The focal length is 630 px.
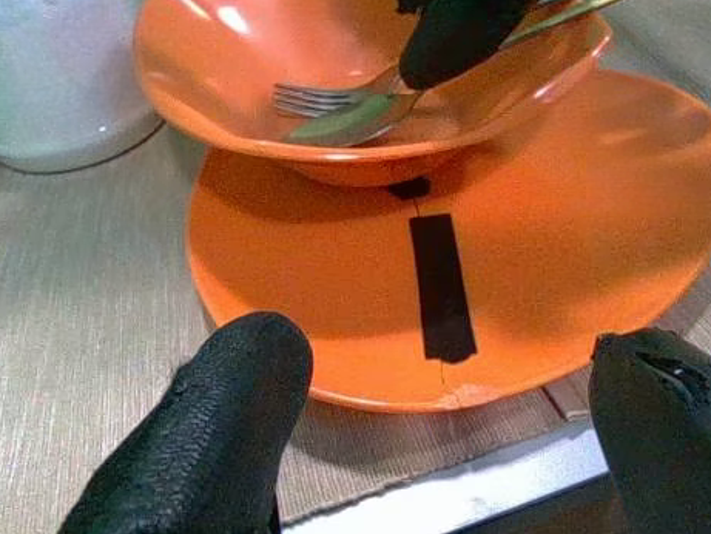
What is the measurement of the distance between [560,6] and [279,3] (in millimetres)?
128

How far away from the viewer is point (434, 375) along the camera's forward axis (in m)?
0.193

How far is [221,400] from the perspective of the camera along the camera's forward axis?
73 millimetres

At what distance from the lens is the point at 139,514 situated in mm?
59

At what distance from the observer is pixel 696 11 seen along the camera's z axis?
1.183 ft

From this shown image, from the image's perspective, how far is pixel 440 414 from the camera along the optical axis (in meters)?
0.191

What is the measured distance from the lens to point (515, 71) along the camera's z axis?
26.6cm

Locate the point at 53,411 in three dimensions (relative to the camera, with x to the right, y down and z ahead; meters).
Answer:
(-0.100, 0.048, 0.213)

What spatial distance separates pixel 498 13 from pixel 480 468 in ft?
0.435

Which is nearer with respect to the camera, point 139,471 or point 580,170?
point 139,471

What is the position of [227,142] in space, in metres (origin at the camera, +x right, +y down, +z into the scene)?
(-0.038, -0.037, 0.191)

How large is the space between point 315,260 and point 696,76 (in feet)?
0.733

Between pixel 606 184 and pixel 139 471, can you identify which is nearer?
pixel 139 471

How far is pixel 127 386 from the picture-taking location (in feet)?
0.711

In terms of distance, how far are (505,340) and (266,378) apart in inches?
5.24

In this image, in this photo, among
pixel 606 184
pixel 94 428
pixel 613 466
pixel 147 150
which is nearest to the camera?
pixel 613 466

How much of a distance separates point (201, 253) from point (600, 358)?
0.574ft

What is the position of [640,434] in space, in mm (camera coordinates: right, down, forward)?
(38, 22, 81)

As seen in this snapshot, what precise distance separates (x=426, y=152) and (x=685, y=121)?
0.462ft

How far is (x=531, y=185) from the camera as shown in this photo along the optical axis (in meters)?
0.256

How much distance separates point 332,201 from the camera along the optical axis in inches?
10.18

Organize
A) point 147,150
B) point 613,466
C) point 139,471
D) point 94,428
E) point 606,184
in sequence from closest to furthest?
1. point 139,471
2. point 613,466
3. point 94,428
4. point 606,184
5. point 147,150

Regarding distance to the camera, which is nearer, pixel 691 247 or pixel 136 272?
pixel 691 247
